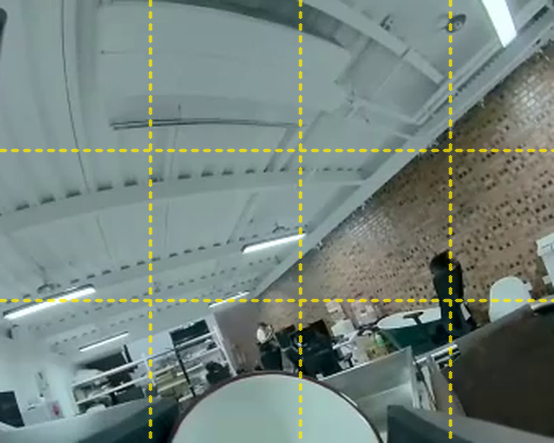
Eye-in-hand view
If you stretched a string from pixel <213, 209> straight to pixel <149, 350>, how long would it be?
I'd say 12.0 feet.

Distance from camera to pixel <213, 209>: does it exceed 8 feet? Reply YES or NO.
YES

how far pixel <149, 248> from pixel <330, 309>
Straight line: 10.8 feet.

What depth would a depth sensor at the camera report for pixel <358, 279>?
The depth is 13.1 feet.

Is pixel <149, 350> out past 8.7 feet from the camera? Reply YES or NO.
YES

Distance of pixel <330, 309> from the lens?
Somewhere near 14.6 feet.

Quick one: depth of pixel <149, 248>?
Looks like 10.1 feet.

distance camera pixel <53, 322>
About 10.6 feet.

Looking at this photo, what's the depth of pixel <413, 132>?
Looks like 9.4 feet.

